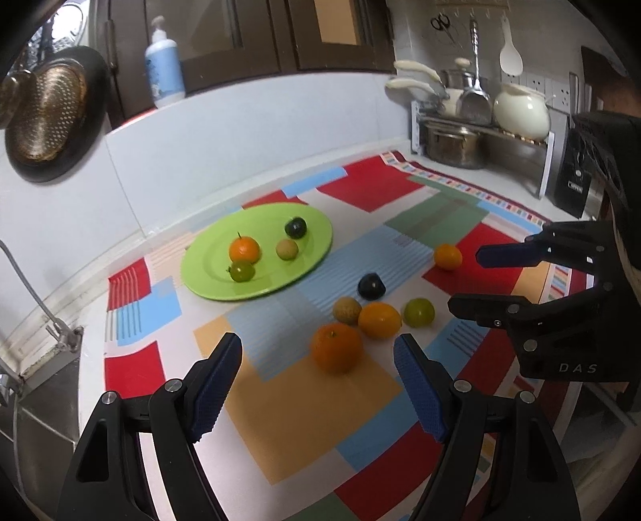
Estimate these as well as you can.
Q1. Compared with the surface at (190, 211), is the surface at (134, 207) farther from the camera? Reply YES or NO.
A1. NO

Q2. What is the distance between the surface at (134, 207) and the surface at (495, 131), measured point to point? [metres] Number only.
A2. 0.763

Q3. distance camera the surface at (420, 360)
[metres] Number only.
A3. 0.086

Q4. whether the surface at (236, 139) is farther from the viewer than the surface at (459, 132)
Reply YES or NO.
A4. NO

